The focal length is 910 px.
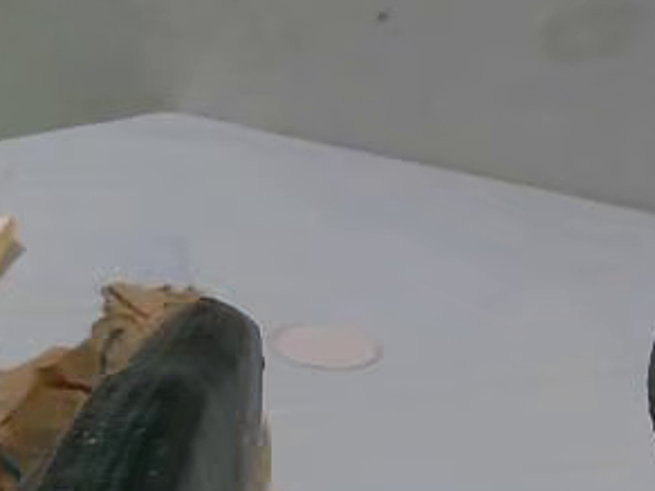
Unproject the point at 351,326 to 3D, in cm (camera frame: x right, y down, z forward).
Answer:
(1.2, 4.0, 44.5)

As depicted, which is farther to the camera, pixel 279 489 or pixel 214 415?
pixel 279 489

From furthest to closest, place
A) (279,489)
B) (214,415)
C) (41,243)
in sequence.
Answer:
(41,243)
(279,489)
(214,415)

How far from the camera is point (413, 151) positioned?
0.877 m

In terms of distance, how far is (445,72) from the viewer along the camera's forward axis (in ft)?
2.838

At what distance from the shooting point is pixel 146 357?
8.4 cm

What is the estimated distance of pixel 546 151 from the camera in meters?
0.853

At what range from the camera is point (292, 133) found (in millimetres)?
900

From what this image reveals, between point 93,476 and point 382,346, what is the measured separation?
36.5 cm

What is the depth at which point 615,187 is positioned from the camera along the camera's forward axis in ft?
2.754

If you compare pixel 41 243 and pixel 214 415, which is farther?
pixel 41 243

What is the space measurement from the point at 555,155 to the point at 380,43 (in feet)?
0.646

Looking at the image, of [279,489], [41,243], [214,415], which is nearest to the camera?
[214,415]

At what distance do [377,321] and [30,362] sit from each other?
169 millimetres

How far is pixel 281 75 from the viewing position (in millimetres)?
895

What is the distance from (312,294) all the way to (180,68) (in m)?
0.507

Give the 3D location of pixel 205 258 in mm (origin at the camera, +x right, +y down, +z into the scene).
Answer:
(-68, 8, 514)

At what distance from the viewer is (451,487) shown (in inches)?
12.55

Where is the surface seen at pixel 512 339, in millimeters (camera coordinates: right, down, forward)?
(93, 47, 448)

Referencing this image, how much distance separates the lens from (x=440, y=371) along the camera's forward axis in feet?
1.335

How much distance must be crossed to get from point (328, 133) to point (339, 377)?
52.5 cm

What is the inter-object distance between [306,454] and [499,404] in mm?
95
